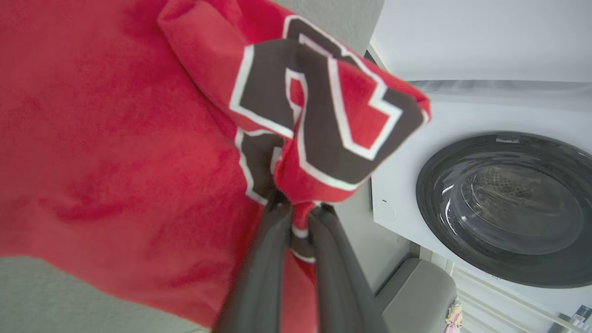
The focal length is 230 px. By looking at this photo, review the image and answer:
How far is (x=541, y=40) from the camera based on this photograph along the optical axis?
44.4 cm

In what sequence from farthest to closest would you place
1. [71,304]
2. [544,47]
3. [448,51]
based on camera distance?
[448,51], [544,47], [71,304]

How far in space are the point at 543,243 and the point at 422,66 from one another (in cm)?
56.8

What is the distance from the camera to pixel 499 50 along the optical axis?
517 mm

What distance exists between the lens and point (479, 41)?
1.710 feet

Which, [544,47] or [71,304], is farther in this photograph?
[544,47]

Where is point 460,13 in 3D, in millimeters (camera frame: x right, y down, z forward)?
(364, -332, 479)

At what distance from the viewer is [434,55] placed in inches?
24.49

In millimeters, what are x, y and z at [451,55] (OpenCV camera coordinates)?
(420, -293, 595)

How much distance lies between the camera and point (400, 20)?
0.559 metres

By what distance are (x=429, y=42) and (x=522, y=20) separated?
19.4 cm

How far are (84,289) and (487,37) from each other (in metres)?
0.775

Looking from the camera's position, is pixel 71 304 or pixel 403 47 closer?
pixel 71 304

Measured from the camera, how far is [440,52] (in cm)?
60.2

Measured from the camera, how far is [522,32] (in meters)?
0.452

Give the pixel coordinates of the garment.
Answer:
(116, 139)

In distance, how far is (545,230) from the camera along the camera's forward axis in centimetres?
53.4

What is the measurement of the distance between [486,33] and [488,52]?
0.062m
